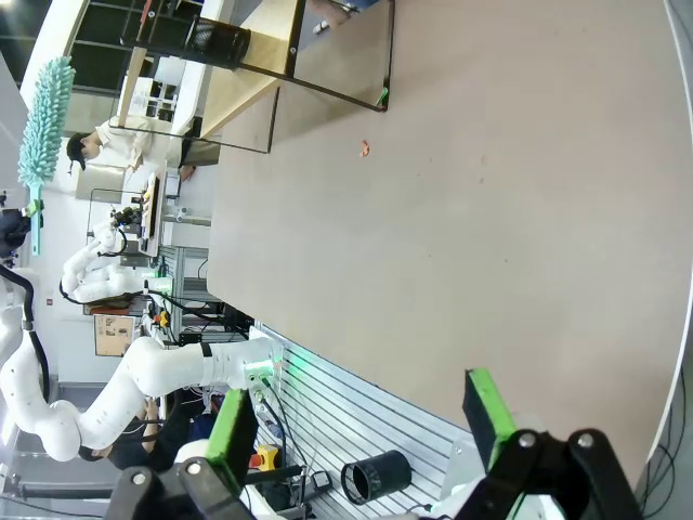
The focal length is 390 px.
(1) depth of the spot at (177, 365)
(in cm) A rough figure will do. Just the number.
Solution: 90
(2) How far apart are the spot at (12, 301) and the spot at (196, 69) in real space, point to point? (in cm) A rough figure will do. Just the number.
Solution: 168
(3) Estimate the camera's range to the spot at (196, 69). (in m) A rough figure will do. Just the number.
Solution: 1.87
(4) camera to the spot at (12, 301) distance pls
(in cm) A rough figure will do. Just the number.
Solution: 68
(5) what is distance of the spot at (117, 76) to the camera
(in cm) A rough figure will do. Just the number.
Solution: 405
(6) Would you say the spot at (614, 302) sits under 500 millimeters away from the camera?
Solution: yes
